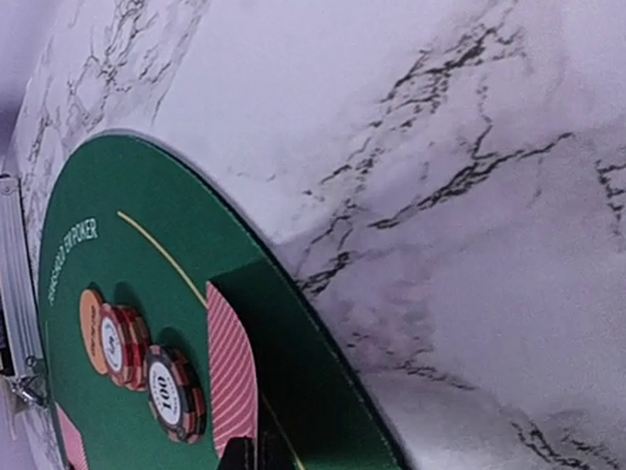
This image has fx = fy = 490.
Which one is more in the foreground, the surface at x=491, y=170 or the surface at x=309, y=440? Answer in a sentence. That's the surface at x=491, y=170.
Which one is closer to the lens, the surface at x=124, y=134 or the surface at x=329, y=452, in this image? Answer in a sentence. It looks like the surface at x=329, y=452 is nearer.
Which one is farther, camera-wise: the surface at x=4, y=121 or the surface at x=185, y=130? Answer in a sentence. The farther one is the surface at x=4, y=121.
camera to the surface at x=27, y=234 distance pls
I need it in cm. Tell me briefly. Close to 42.8 centimetres.
